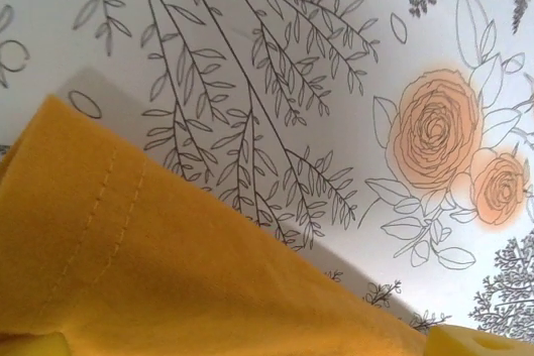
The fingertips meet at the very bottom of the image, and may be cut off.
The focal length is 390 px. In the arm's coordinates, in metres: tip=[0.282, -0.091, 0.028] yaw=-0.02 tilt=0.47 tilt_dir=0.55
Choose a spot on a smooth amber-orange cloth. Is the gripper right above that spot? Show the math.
Smooth amber-orange cloth: pixel (206, 335)
Where the gripper would land: (236, 337)
Error right in the picture ≈ -0.007 m
Error up in the picture ≈ 0.002 m
Picture right, in the arm's axes = (cos(yaw), sin(yaw)) = (cos(-0.02), sin(-0.02)) = (1.000, -0.020)
Picture up, in the arm's axes = (-sin(yaw), cos(yaw)) = (0.020, 1.000)
Move = error right × picture right + error up × picture up = -0.007 × (1.000, -0.020) + 0.002 × (0.020, 1.000) = (-0.007, 0.002) m
Goal = tip + move = (0.282, -0.091) + (-0.007, 0.002) = (0.275, -0.089) m
Distance to move = √((-0.007)² + 0.002²) = 0.007 m
Lined up (within 0.02 m)? 0.007 < 0.02, so yes
